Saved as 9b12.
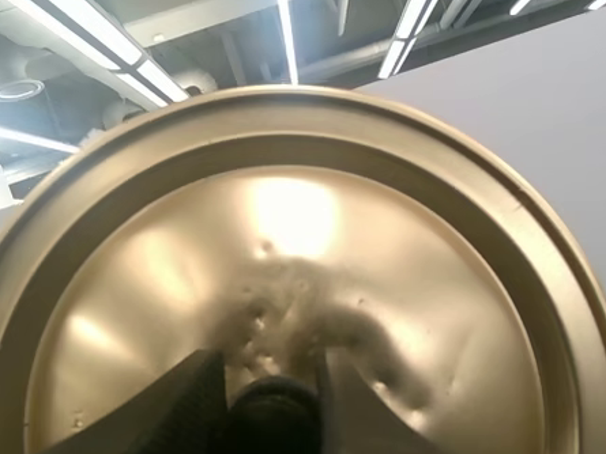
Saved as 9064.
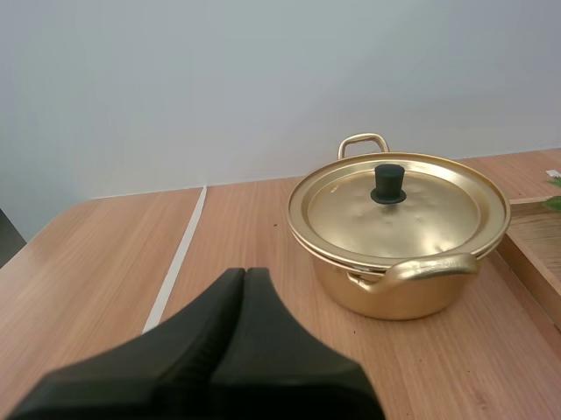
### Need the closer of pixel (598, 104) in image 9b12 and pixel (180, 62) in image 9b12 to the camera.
Depth-wise, of pixel (598, 104) in image 9b12 and pixel (180, 62) in image 9b12, the nearer is pixel (598, 104) in image 9b12.

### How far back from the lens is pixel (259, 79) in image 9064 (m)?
Looking through the camera, pixel (259, 79) in image 9064 is about 0.43m away.

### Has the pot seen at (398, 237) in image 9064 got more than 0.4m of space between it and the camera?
No

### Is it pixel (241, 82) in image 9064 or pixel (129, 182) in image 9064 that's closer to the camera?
Out of pixel (241, 82) in image 9064 and pixel (129, 182) in image 9064, closest to the camera is pixel (241, 82) in image 9064.

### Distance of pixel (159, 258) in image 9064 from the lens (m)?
Measured from the camera, pixel (159, 258) in image 9064 is 0.38m away.

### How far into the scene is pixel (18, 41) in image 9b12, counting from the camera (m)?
The camera's distance to pixel (18, 41) in image 9b12 comes out to 3.23m.

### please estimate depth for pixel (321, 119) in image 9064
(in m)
Pixel (321, 119) in image 9064 has a depth from the camera of 0.46m.

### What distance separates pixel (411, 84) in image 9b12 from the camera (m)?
The z-distance from the camera to pixel (411, 84) in image 9b12 is 0.50m.

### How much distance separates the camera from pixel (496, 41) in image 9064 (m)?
From the lens, pixel (496, 41) in image 9064 is about 0.40m away.

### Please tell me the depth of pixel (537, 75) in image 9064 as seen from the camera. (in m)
The camera depth at pixel (537, 75) in image 9064 is 0.42m.

